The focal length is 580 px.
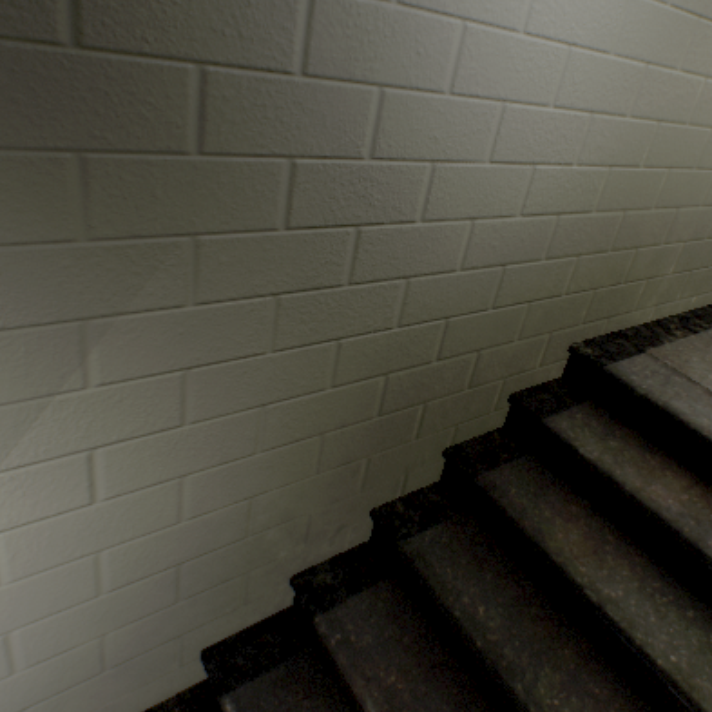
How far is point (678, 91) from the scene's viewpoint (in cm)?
183

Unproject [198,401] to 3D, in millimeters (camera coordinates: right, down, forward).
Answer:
(-371, 101, 1469)

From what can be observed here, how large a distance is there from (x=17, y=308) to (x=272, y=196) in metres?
0.52

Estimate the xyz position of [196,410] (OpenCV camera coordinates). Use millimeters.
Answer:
(-378, 124, 1482)

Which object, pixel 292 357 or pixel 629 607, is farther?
pixel 629 607

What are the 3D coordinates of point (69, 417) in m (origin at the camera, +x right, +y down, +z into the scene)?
(-0.59, 0.12, 1.31)

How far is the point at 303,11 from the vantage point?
3.53 feet

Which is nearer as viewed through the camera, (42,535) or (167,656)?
(42,535)

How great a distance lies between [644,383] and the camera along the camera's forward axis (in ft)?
7.11

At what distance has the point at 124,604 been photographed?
1723 millimetres

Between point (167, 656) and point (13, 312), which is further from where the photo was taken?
point (167, 656)

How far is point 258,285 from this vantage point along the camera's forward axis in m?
1.37

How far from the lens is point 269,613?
7.08ft

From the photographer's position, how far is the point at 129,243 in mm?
1164

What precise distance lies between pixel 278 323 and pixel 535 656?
126cm

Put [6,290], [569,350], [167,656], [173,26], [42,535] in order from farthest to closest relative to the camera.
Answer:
1. [569,350]
2. [167,656]
3. [42,535]
4. [6,290]
5. [173,26]

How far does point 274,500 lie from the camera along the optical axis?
1.84 metres

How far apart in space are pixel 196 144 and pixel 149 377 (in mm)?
532

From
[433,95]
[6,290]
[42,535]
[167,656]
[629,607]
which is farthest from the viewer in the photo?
[167,656]

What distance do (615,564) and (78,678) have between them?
162 centimetres

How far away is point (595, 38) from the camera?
1498 mm

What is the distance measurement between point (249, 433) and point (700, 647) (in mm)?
1429

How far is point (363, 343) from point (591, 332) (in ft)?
4.04
